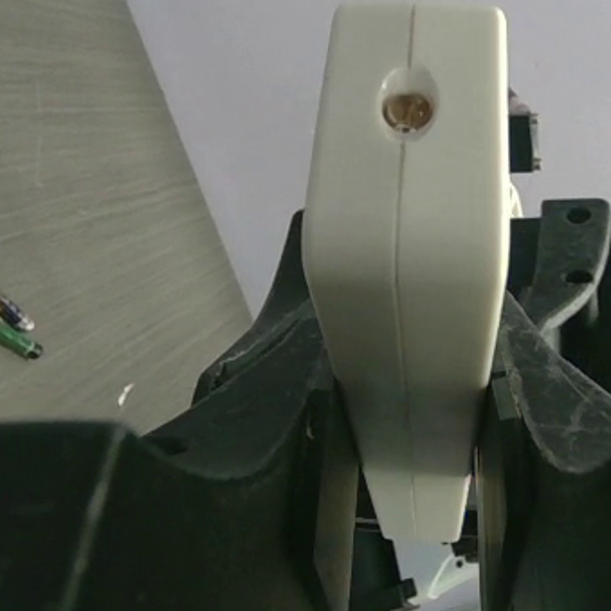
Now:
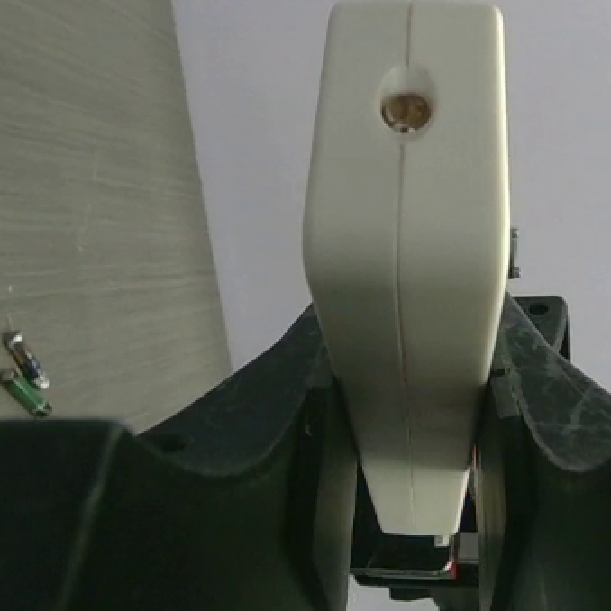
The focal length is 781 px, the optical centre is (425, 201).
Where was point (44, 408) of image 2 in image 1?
[34, 348]
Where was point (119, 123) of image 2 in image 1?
[55, 47]
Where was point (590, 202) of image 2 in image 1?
[563, 43]
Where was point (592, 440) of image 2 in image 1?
on the gripper
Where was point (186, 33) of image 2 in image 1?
out of view
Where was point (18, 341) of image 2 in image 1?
out of view
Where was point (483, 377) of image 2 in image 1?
on the gripper
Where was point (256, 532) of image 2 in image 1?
on the gripper
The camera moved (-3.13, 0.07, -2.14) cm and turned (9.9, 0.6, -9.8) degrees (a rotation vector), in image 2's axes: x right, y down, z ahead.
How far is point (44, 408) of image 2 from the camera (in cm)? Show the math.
Match in image 1: (34, 348)
Lens distortion: small
Corrected for the turn = (34, 348) rotated by (-9.9, -0.6, 9.8) degrees = (-25, 420)
Disparity in x = -25 − 44 = -69 px
Pixels from centre = -25 − 425 = -450 px
Depth = (focal length × move right − pixels from centre × move ahead) ÷ disparity = (781 × (-3.13) − (-450) × (-2.14)) ÷ (-69) = (-2444.53 − 963) ÷ (-69) = -3407.53 ÷ (-69) = 49.4 cm
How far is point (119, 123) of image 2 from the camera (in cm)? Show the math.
Match in image 1: (55, 47)
Lens distortion: small
Corrected for the turn = (55, 47) rotated by (-9.9, -0.6, 9.8) degrees = (74, 123)
Disparity in x = 74 − 119 = -45 px
Pixels from centre = 74 − 425 = -351 px
Depth = (focal length × move right − pixels from centre × move ahead) ÷ disparity = (781 × (-3.13) − (-351) × (-2.14)) ÷ (-45) = (-2444.53 − 751.14) ÷ (-45) = -3195.67 ÷ (-45) = 71.0 cm
